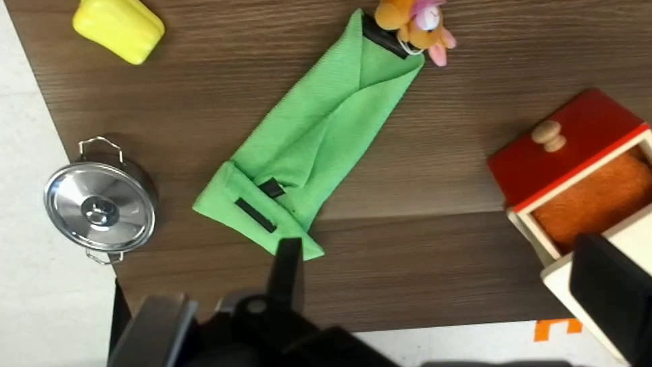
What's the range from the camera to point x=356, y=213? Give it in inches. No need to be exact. Roughly 20 in
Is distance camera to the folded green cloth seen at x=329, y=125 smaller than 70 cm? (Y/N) Y
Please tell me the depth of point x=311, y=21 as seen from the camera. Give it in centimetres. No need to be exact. Roughly 41 cm
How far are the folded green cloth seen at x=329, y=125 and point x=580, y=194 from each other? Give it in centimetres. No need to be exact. Roughly 22 cm
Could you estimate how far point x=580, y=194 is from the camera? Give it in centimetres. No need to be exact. Roughly 40 cm
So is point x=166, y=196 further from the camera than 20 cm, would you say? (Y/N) Y
